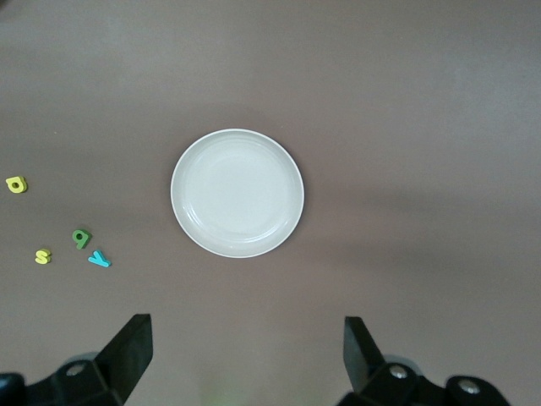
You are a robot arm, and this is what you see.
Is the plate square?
No, it's round.
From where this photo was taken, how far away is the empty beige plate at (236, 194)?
about 50.6 centimeters
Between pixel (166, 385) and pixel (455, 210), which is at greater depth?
pixel (166, 385)
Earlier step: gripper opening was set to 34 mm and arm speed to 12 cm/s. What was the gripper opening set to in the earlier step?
34 mm
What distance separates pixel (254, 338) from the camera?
about 58.4 centimeters
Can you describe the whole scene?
An empty white plate sits near the middle of a plain greyish-brown surface. To its left are four small letter-shaped pieces, two yellow, one green and one blue. Two black gripper fingers reach in from the bottom corners.
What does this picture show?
A round white plate and four small colourful letter-shaped pieces lie on a plain surface, with two black gripper fingers at the bottom edge.
